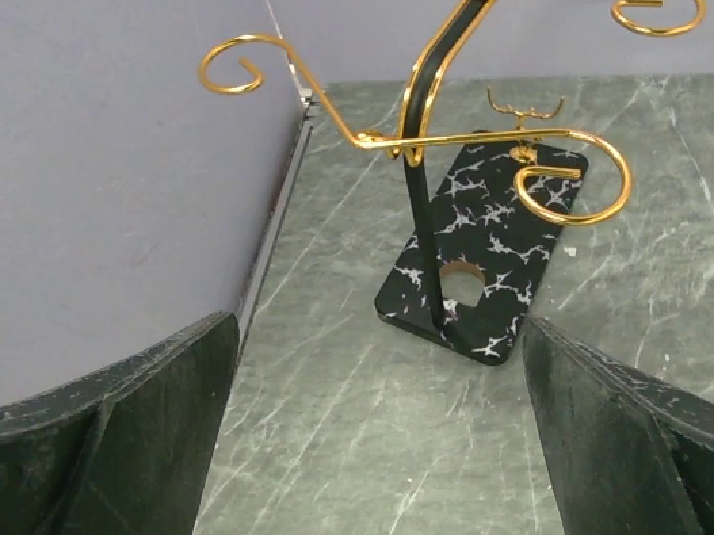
- From where this photo was taken, how far away is the point at (252, 266)?
- 63.0 centimeters
- Taking the point at (81, 54) as the closer one, how much farther is the point at (312, 499)?
- 8.2 centimeters
- depth of the point at (217, 398)
- 13.7 centimeters
- Which is the closer of the two, the point at (520, 87) or the point at (350, 327)?
- the point at (350, 327)
